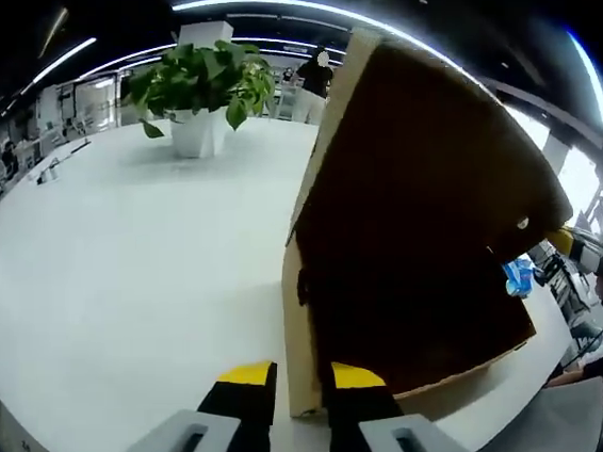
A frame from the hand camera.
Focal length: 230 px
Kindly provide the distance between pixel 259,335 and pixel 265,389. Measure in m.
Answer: 0.125
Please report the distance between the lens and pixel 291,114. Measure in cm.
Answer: 271.5
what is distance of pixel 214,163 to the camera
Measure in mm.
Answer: 475
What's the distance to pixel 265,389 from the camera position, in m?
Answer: 0.075
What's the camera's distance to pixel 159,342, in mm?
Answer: 160
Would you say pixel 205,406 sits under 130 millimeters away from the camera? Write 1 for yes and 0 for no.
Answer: 1
